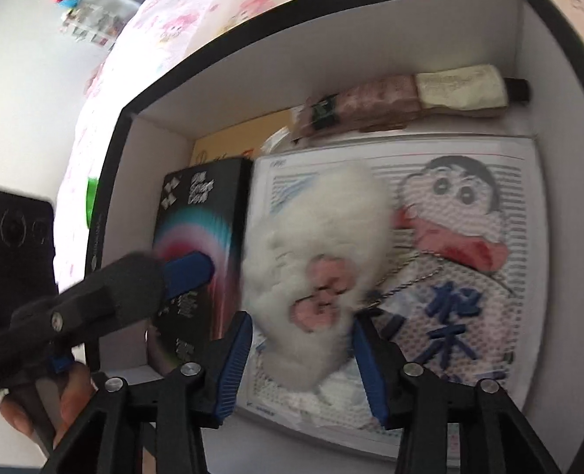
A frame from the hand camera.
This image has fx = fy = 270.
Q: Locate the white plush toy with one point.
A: [317, 255]
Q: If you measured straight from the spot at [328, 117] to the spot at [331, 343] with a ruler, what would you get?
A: 11.1 centimetres.
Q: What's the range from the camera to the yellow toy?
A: I can't spot any yellow toy.
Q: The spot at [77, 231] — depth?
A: 44.1 centimetres.
